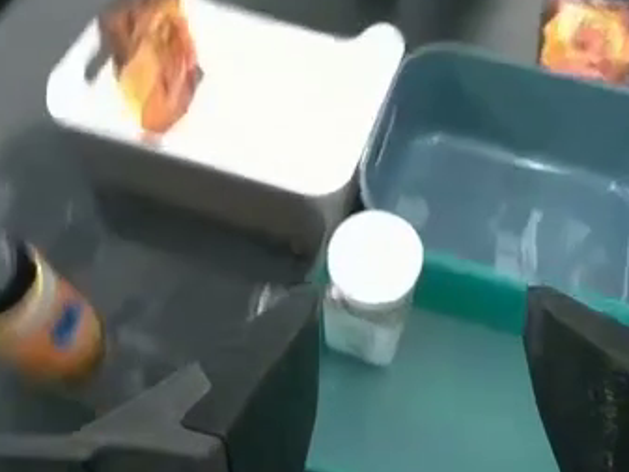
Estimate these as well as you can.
Which way should the camera turn, left or right, for the orange-red packet located at (585, 32) to still be visible after whatever is at the centre of the current view has left the frame?
A. left B. right
B
If the robot must leave behind whichever item appears nearer the top of the photo, which of the lid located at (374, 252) or the orange-red packet located at (585, 32) does it take?
A. the orange-red packet B. the lid
B
Which side, right or left, should the arm veer to avoid clipping the orange-red packet located at (585, 32)?
A. right B. left
B
